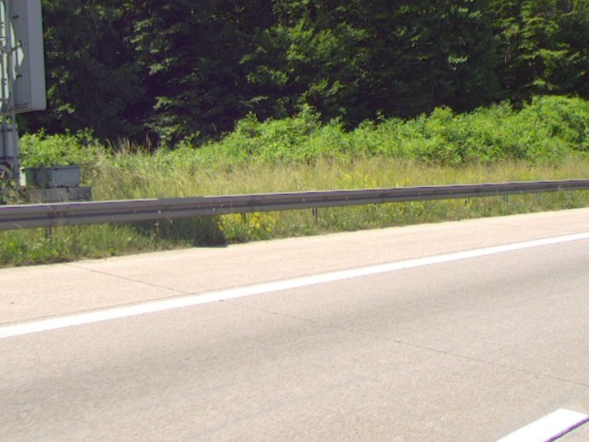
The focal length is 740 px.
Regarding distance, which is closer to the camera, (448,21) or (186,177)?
(186,177)

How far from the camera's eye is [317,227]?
13758mm

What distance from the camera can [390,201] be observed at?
55.9ft

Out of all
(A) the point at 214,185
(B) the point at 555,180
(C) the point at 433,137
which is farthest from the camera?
(C) the point at 433,137

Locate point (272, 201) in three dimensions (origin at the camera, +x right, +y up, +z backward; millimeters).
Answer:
(-422, 339, -13326)

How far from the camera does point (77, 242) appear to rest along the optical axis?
10.3 meters

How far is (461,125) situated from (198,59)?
1643cm

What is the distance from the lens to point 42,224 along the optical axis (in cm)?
977

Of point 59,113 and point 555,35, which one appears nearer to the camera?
point 59,113

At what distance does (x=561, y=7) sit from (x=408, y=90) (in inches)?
1201

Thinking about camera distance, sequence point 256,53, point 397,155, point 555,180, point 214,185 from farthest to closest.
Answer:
point 256,53, point 397,155, point 555,180, point 214,185

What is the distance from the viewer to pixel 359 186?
1874 cm

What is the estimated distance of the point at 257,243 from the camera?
39.7ft

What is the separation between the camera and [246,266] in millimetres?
9629

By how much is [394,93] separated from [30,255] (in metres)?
38.9

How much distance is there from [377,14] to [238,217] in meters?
33.8

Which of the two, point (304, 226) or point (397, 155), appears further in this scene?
point (397, 155)

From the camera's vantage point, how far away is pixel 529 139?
30.5 m

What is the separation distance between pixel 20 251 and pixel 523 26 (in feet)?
237

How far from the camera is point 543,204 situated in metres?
20.7

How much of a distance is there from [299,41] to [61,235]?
33.7 m

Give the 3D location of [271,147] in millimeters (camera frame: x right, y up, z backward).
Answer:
(-697, 2048, -21511)

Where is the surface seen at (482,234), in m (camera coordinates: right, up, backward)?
(3.30, -0.21, -13.93)
